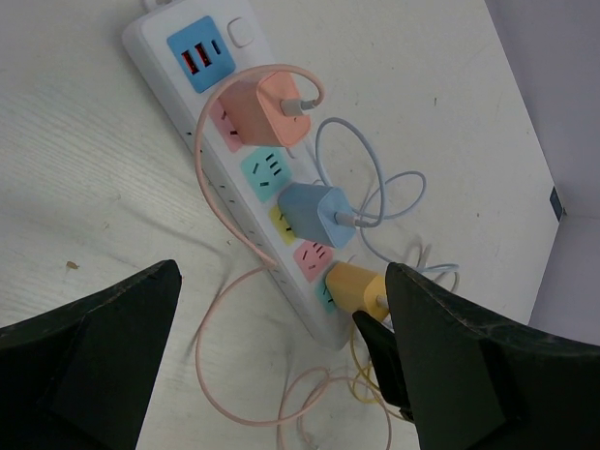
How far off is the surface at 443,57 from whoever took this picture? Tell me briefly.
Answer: Close to 44.9 centimetres.
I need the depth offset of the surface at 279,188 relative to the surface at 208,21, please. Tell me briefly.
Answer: 5.2 centimetres behind.
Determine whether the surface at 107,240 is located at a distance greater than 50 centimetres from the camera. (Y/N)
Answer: N
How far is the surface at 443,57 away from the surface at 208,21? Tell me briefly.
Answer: 32.5 centimetres
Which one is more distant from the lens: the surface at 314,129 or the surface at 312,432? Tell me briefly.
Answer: That's the surface at 312,432.
